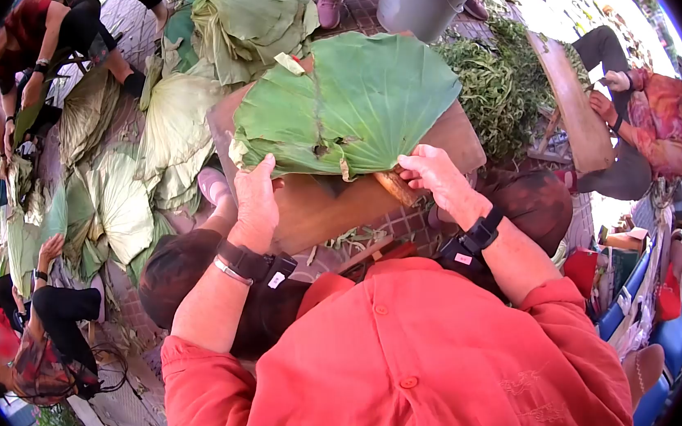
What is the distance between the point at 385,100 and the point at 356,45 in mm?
141

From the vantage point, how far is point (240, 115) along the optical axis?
1.350 feet

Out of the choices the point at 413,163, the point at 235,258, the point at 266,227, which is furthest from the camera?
the point at 413,163

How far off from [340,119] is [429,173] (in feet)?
0.586

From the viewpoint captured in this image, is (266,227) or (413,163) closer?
(266,227)

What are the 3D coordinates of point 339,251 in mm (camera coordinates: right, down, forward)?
(-3, 110, 714)

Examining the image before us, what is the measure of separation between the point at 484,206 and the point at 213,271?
0.359 metres

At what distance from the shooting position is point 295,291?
1.373 ft

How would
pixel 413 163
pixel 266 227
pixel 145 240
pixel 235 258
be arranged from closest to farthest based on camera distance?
pixel 235 258 → pixel 266 227 → pixel 413 163 → pixel 145 240

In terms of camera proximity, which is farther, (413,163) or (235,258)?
(413,163)

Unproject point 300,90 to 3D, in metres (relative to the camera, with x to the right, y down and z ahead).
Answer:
(-0.071, -0.222, 0.413)

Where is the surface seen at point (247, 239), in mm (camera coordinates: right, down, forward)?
(-115, 33, 294)

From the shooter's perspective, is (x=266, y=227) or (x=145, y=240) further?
(x=145, y=240)

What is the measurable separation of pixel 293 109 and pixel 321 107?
5.0 centimetres

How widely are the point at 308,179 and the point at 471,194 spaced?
26.3 centimetres

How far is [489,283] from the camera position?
13.18 inches

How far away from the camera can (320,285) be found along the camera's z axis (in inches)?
15.83

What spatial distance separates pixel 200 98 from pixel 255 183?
1.680ft

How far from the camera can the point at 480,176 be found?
28.18 inches

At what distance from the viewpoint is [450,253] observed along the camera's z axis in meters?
0.333

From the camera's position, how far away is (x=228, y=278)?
0.278m

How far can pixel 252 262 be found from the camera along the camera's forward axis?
297 mm

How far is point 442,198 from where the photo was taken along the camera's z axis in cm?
33.2
